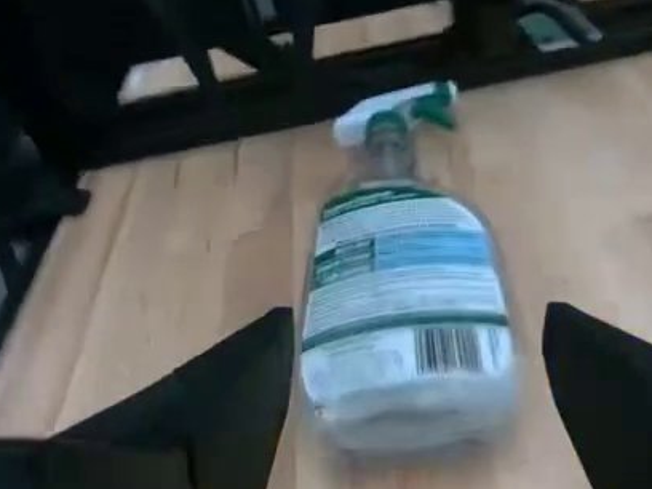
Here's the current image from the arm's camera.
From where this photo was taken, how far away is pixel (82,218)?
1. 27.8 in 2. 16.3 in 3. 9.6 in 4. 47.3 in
2
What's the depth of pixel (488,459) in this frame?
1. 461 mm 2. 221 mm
2
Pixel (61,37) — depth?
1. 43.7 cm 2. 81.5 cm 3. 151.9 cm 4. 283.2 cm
1
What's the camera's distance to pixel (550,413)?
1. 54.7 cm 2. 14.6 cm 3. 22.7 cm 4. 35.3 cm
3
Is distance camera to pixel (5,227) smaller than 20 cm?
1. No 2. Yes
1
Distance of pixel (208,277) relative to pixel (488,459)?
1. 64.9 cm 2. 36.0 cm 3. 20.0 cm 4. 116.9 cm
3
